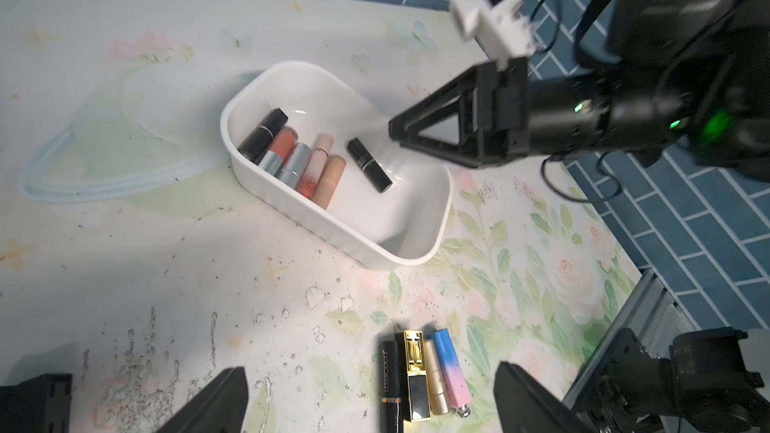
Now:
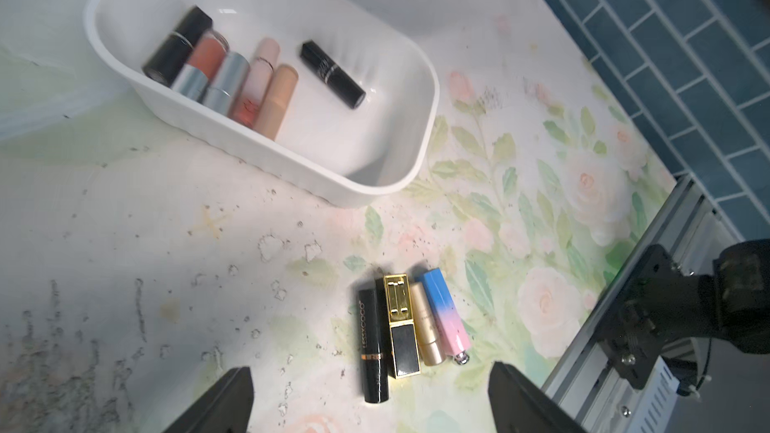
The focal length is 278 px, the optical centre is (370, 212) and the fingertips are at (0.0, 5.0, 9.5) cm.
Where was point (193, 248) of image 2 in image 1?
[257, 292]
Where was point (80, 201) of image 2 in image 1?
[178, 245]
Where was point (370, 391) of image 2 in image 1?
[389, 432]
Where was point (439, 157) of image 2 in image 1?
[447, 235]
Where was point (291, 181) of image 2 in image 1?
[335, 244]
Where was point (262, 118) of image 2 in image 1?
[318, 193]
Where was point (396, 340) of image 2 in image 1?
[412, 388]
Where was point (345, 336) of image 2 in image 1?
[369, 381]
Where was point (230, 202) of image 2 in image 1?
[287, 257]
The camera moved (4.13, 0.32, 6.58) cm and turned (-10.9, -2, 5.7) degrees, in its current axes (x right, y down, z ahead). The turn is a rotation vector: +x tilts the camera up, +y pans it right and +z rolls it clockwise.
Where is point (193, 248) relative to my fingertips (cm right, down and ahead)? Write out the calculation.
Same point in image 1: (257, 292)
Lens distortion: small
With the camera's turn undone = (257, 292) rotated by (10.9, 2, -5.7) degrees = (278, 246)
Parallax in x = 278 − 193 = 85 px
Pixels from centre = 278 − 370 = -92 px
Depth = (focal length × move right − pixels from centre × move ahead) / parallax = (278 × 4.13 − (-92) × 6.58) / 85 = (1148.14 − (-605.36)) / 85 = 1753.5 / 85 = 20.6 cm
Right of the camera ≈ -13.0 cm
Down from the camera ≈ 2.5 cm
From the fingertips = (right, down, depth) − fingertips = (-13.0, 2.5, 20.6) − (0.0, 5.0, 9.5) = (-13.0, -2.5, 11.1) cm
Between the fingers? no
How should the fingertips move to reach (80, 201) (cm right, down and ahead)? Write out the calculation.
Same point in image 1: (178, 245)
Lens distortion: small
With the camera's turn undone = (178, 245) rotated by (10.9, 2, -5.7) degrees = (195, 210)
Parallax in x = 195 − 80 = 115 px
Pixels from centre = 195 − 370 = -175 px
Depth = (focal length × move right − pixels from centre × move ahead) / parallax = (278 × 4.13 − (-175) × 6.58) / 115 = (1148.14 − (-1151.5)) / 115 = 2299.64 / 115 = 20.0 cm
Right of the camera = (x − centre x) × depth / focal length = (80 − 370) × 20.0 / 278 = -20.9 cm
Down from the camera = (y − centre y) × depth / focal length = (201 − 212) × 20.0 / 278 = -0.8 cm
From the fingertips = (right, down, depth) − fingertips = (-20.9, -0.8, 20.0) − (0.0, 5.0, 9.5) = (-20.9, -5.8, 10.5) cm
Between the fingers? no
